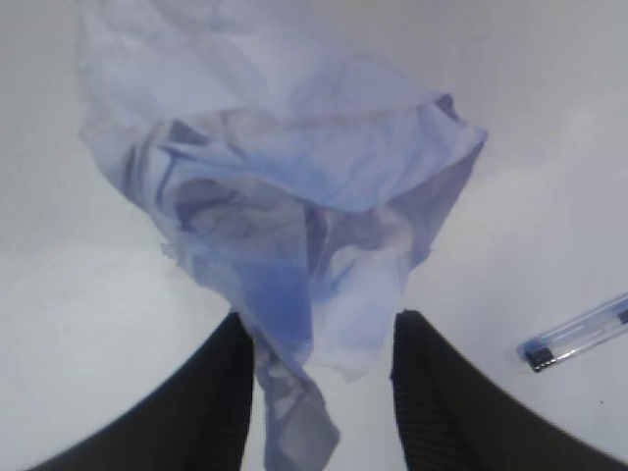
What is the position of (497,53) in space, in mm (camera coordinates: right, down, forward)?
(60, -54, 159)

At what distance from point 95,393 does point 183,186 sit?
0.091m

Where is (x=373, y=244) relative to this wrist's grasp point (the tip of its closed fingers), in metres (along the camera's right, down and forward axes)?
(0.018, -0.023, 0.044)

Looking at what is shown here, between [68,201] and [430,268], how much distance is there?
0.128 metres

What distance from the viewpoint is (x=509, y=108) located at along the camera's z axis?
0.165 meters

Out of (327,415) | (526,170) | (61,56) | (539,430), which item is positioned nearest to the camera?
(539,430)

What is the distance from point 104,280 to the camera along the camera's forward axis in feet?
0.554

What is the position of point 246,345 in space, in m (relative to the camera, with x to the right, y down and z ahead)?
(-0.015, 0.028, 0.106)

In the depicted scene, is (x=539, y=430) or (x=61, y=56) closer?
(x=539, y=430)

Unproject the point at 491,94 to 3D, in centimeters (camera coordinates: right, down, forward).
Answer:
(5.9, -4.2, 16.3)

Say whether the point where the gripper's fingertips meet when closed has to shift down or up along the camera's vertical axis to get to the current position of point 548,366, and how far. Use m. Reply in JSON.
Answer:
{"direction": "down", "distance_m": 0.027}

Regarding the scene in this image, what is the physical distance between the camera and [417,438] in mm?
97

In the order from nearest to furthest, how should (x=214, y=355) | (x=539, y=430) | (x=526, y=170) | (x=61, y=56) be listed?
(x=539, y=430) < (x=214, y=355) < (x=61, y=56) < (x=526, y=170)

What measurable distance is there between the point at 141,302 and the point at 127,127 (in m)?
0.063

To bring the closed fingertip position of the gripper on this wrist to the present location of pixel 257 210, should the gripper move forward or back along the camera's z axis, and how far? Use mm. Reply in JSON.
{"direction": "forward", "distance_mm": 32}

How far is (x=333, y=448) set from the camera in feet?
0.656

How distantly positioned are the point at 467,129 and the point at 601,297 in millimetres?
90

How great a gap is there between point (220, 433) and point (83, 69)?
4.56 inches

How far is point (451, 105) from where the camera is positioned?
162mm

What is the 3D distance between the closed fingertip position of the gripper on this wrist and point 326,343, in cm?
5.7

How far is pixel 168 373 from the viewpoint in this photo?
0.599 feet

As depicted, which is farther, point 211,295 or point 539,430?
point 211,295

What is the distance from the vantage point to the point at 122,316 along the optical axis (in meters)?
0.174

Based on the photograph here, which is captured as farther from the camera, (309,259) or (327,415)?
(327,415)

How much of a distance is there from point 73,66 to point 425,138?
0.111 metres

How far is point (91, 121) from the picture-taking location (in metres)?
0.150

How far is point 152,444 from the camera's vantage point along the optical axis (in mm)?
67
